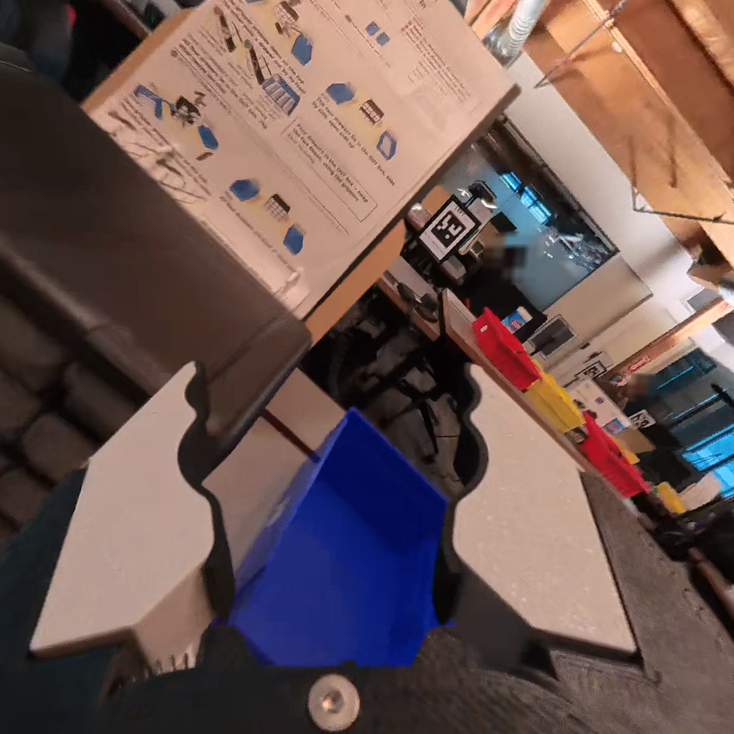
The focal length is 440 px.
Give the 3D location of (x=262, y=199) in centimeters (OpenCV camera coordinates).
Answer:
(-11.9, -18.0, 48.6)

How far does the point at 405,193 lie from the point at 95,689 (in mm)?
533

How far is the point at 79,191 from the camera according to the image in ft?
0.691

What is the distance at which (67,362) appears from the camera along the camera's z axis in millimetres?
163

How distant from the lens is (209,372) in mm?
188

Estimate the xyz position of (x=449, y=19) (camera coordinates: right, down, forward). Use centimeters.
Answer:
(9.2, -40.4, 55.6)

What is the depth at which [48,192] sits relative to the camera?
19.2 cm

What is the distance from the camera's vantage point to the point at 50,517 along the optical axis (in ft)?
0.231

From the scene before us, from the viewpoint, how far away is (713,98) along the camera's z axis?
4584mm

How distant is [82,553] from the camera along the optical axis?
6.5cm

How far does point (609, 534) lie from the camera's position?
7.6cm

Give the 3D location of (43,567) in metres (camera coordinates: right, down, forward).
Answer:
(-0.051, 0.032, 0.062)

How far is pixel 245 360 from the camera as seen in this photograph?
0.217 m
